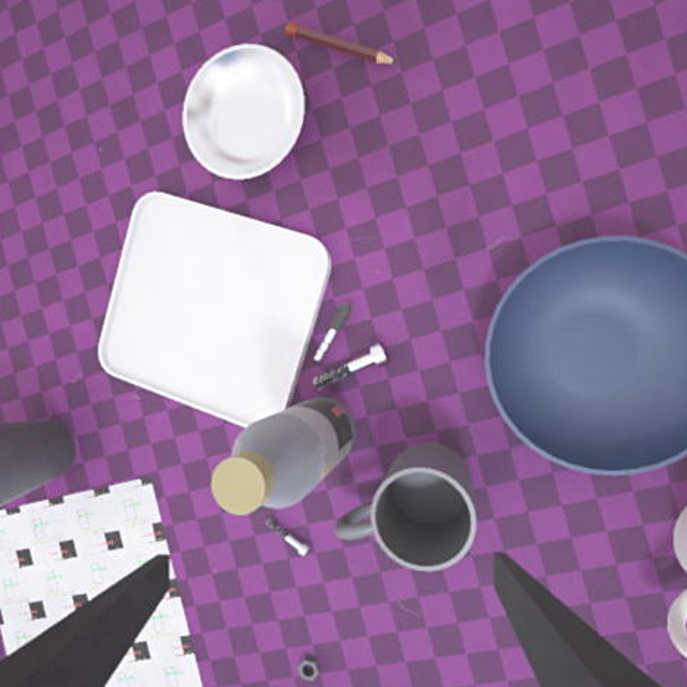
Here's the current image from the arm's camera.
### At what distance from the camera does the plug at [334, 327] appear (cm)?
37.4cm.

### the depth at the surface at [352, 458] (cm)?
38.2cm.

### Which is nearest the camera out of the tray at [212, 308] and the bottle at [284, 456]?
The bottle.

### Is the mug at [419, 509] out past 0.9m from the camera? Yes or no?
No.

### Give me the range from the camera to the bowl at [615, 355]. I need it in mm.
329mm.

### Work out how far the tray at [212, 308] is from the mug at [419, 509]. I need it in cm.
24.1cm.

